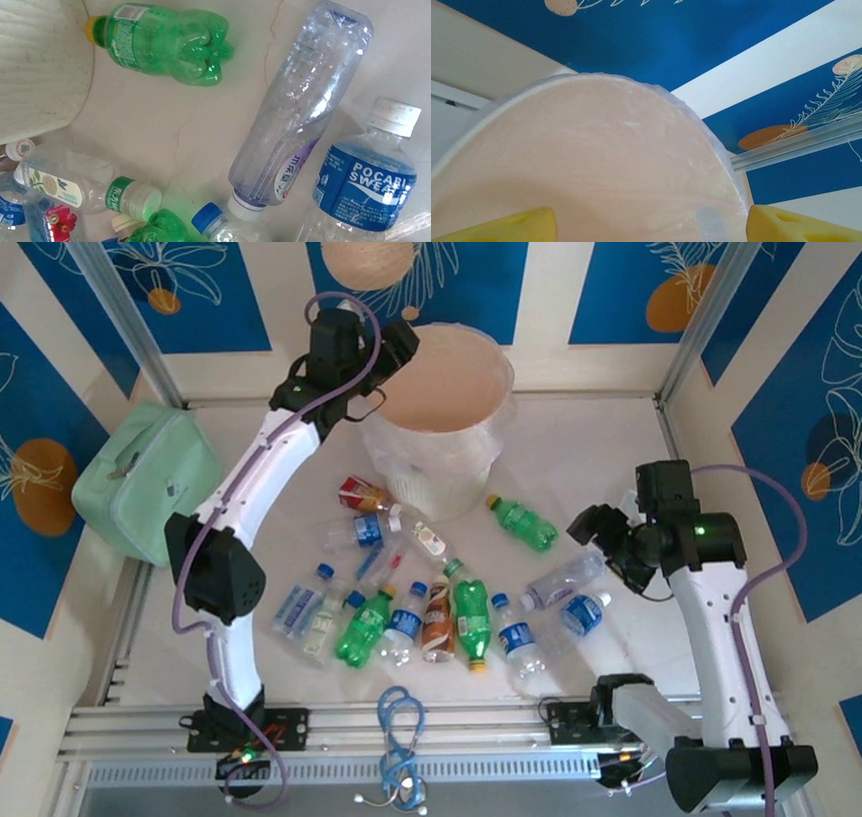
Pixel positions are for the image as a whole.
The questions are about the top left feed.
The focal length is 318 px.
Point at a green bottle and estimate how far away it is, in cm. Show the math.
Pixel: (168, 39)
Opposite edges: (156, 75), (162, 7)
Size in pixels = sqrt((162 - 156)^2 + (75 - 7)^2) = 68 px
Physical size: about 5.6 cm
Distance from the camera = focal length * physical size / size in pixels = 318 * 5.6 / 68 = 26.2 cm
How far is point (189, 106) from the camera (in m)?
0.325
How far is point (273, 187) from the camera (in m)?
0.260
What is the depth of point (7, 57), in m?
0.271
